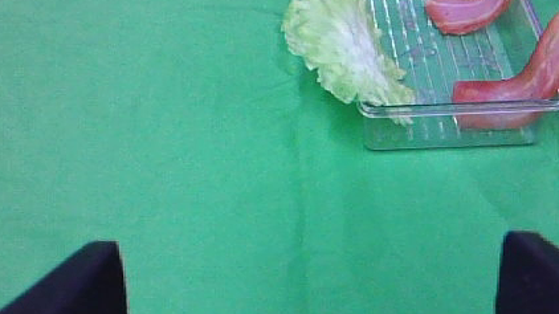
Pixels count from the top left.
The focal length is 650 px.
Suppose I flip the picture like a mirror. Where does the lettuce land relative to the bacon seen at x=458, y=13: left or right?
Right.
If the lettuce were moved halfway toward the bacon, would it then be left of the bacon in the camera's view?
Yes.
